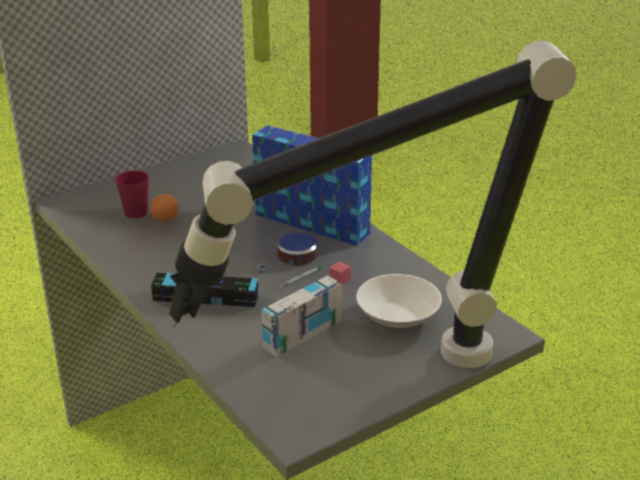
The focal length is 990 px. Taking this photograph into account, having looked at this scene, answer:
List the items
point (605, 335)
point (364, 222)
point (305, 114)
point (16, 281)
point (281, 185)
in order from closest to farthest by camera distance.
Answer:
point (281, 185) < point (364, 222) < point (605, 335) < point (16, 281) < point (305, 114)

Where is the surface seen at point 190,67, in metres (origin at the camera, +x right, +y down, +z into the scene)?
(-0.317, -0.422, 2.416)

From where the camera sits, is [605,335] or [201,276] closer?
[201,276]

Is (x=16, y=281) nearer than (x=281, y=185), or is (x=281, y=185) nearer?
(x=281, y=185)

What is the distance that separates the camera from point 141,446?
8.563 ft

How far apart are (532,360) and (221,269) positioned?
5.197ft

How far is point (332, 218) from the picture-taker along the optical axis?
7.018ft

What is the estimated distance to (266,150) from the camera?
2.152m

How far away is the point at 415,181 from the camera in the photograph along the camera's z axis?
3889 millimetres

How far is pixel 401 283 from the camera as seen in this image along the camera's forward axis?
6.436ft

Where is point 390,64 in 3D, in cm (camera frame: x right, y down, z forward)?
(35.5, -88.3, 497.4)

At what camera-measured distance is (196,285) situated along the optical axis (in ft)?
5.412

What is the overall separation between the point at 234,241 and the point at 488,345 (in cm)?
64.9

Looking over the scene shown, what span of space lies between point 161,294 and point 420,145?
2.389 meters

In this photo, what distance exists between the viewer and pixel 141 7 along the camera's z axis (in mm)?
2273

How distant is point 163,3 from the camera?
2.301m

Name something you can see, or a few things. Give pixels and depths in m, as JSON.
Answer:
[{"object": "bowl", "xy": [399, 300], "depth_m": 1.952}]

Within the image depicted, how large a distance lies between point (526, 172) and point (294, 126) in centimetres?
279.9
